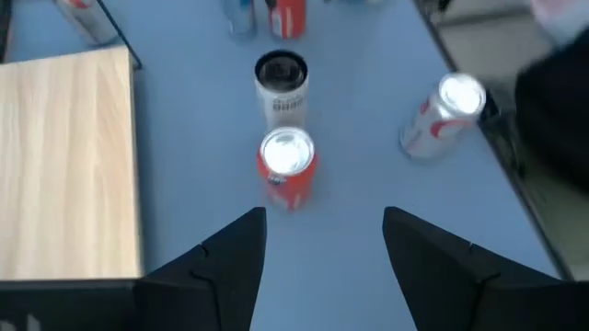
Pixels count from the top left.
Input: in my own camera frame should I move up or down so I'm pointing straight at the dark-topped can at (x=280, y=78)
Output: up
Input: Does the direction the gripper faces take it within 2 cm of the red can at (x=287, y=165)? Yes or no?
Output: no
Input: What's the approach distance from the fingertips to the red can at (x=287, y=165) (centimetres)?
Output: 18.2
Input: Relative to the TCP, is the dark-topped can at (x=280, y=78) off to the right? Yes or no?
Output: no
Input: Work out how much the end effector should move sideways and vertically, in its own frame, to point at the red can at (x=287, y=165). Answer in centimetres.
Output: 2.1 to the left / 4.3 down
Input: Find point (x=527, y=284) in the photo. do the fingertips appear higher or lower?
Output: higher
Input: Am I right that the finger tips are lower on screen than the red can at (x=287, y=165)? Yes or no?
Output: yes
